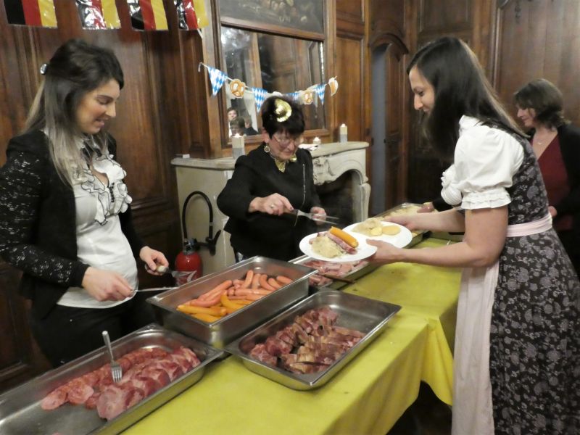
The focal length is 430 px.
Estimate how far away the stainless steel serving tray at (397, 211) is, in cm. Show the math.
Opposite edges: (374, 216), (423, 238)
Actual size ≈ 32.5 cm
Apparent size = √((423 − 374)² + (238 − 216)²) = 54 px
Distance = focal length × actual size ÷ apparent size = 430 × 32.5 ÷ 54 = 258.8 cm
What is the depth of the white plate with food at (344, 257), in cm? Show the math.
Opposite edges: (299, 248), (376, 248)
Actual size ≈ 28.7 cm
Apparent size = 376 − 299 = 77 px
Distance = focal length × actual size ÷ apparent size = 430 × 28.7 ÷ 77 = 160.3 cm
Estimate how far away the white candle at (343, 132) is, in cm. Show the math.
Opposite edges: (343, 123), (343, 142)
Actual size ≈ 19.5 cm
Apparent size = 142 − 123 = 19 px
Distance = focal length × actual size ÷ apparent size = 430 × 19.5 ÷ 19 = 441.3 cm
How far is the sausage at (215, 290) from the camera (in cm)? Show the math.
Opposite edges: (200, 299), (232, 281)
Actual size ≈ 12.7 cm
Apparent size = √((232 − 200)² + (299 − 281)²) = 37 px
Distance = focal length × actual size ÷ apparent size = 430 × 12.7 ÷ 37 = 147.6 cm
